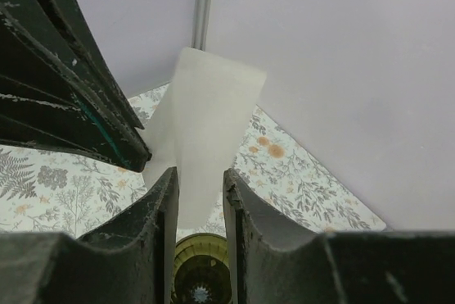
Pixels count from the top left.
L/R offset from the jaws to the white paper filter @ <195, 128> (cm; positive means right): -0.2
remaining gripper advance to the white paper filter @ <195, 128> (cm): 1.9
